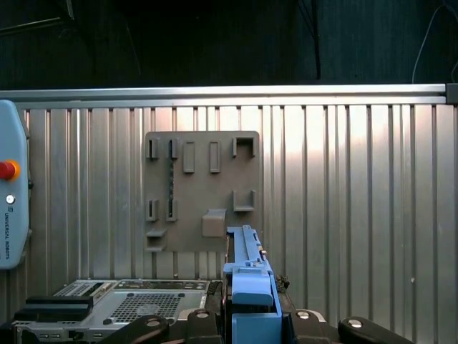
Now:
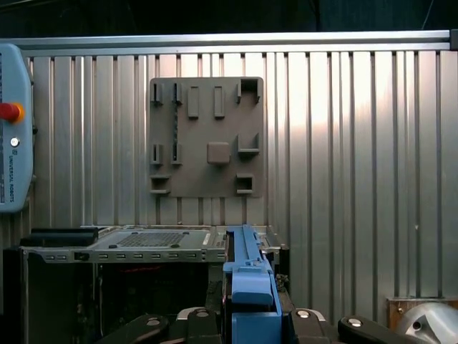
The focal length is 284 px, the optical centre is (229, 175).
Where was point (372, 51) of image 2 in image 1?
[368, 105]
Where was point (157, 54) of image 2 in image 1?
[153, 107]
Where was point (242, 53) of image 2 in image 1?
[238, 106]
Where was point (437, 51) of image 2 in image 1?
[433, 104]
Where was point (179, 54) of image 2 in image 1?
[175, 106]
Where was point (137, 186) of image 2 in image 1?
[133, 239]
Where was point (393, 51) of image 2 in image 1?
[390, 105]
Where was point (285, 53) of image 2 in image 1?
[281, 106]
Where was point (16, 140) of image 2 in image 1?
[11, 197]
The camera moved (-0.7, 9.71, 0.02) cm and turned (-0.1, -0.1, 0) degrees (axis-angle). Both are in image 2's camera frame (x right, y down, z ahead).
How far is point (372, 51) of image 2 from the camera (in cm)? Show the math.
Match in image 1: (368, 105)
Lens distortion: small
Corrected for the turn = (368, 105) rotated by (0.1, 0.1, 0) degrees = (369, 104)
Disparity in y = 104 - 51 = 53 px
Pixels from centre = 104 - 175 = -71 px
Depth = (focal length × move down - pixels from centre × move ahead) / disparity = (284 × 9.71 - (-71) × 0.02) / 53 = (2757.64 - (-1.42)) / 53 = 2759.06 / 53 = 52.1 cm
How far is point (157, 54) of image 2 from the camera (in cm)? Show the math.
Match in image 1: (153, 107)
Lens distortion: small
Corrected for the turn = (153, 107) rotated by (0.1, 0.1, 0) degrees = (153, 107)
Disparity in y = 107 - 54 = 53 px
Pixels from centre = 107 - 175 = -68 px
Depth = (focal length × move down - pixels from centre × move ahead) / disparity = (284 × 9.71 - (-68) × 0.02) / 53 = (2757.64 - (-1.36)) / 53 = 2759 / 53 = 52.1 cm
